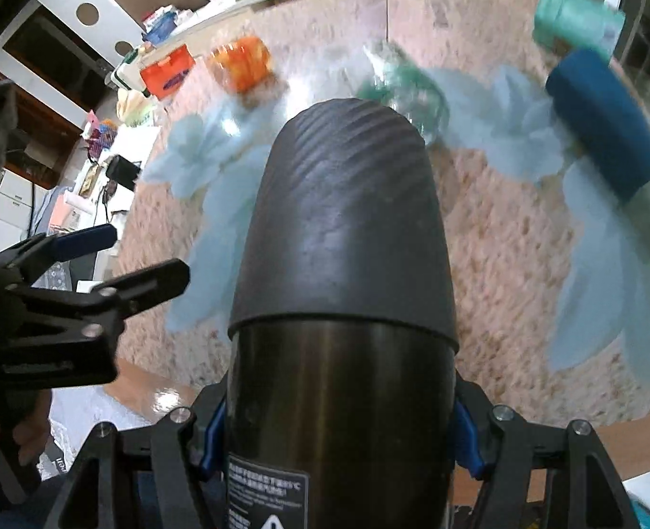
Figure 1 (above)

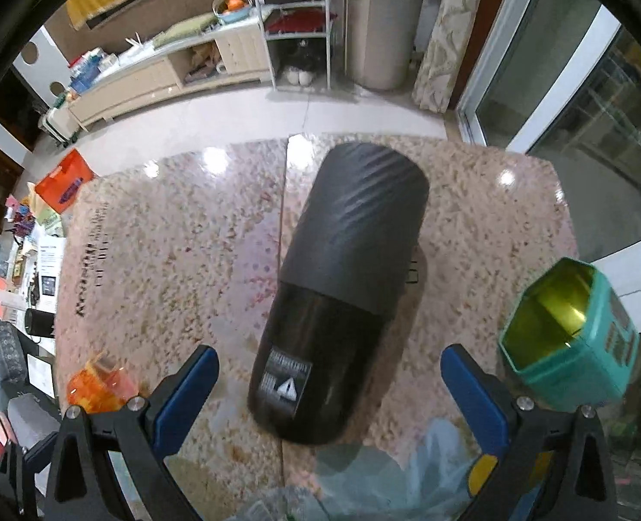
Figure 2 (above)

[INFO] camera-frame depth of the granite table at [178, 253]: 8.0 inches
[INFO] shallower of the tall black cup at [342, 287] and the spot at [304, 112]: the tall black cup at [342, 287]
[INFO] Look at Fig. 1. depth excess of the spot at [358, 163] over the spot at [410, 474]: 1.3 inches
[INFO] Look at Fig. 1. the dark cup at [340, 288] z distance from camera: 2.9 inches
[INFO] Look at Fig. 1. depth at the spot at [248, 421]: 2.6 inches
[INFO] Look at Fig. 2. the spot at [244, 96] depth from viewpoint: 50.4 inches
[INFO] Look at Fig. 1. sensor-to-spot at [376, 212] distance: 3.3 inches
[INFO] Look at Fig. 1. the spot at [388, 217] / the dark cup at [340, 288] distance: 1.1 inches
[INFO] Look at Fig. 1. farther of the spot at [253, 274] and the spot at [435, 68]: the spot at [435, 68]
